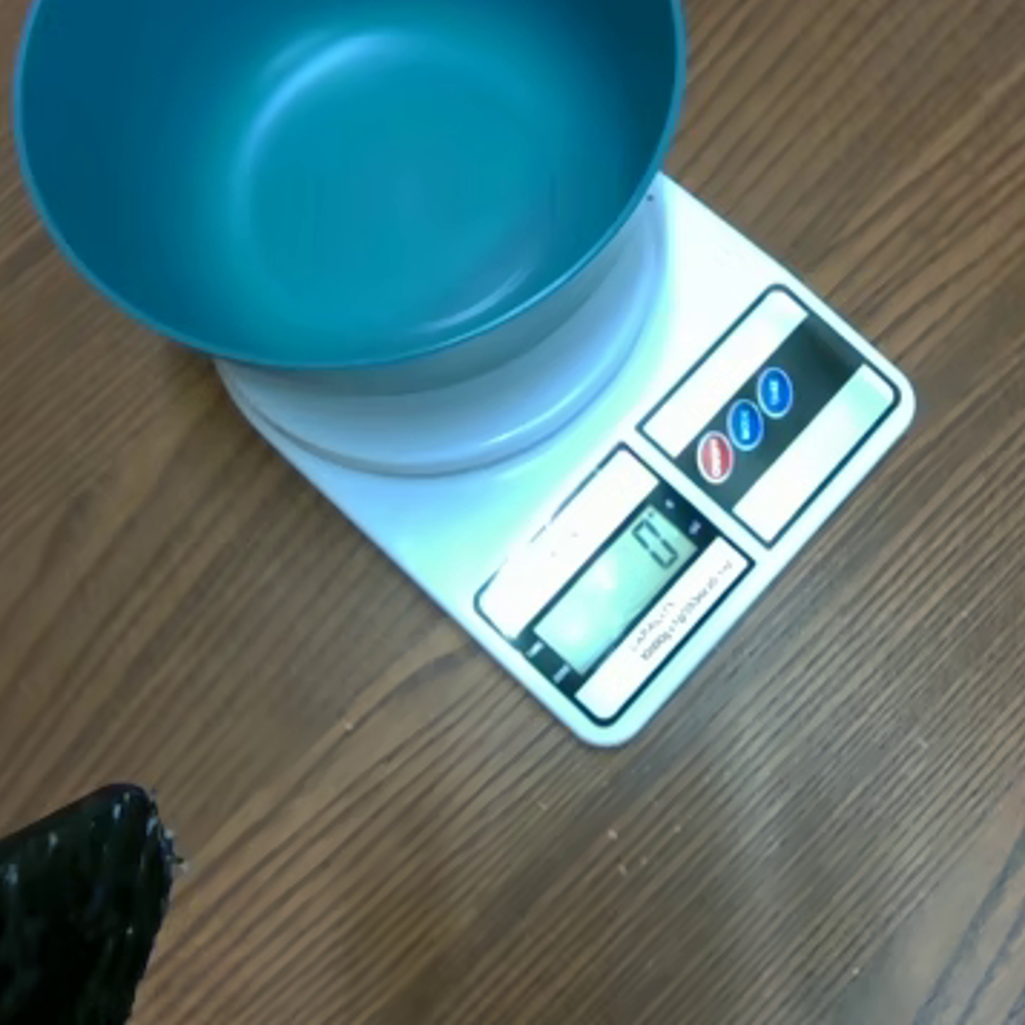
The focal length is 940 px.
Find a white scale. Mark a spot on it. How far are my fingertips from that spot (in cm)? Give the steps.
Where the fingertips would meet: at (611, 841), depth ≈ 9.5 cm
White scale: at (595, 492), depth ≈ 28.2 cm
Ahead = object depth - fingertip depth = 28.2 - 9.5 = 18.7 cm
Right of the fingertips ≈ -0.7 cm
Down from the fingertips ≈ -3.9 cm
Straight-line distance = √(ahead² + right² + down²) = √(18.7² + (-0.7)² + (-3.9)²) = 19.1 cm
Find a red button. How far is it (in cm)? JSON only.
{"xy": [716, 449], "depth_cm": 28.7}
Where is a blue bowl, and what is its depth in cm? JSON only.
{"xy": [340, 165], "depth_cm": 28.7}
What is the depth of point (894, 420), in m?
0.293
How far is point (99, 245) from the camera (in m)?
0.229
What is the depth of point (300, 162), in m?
0.286
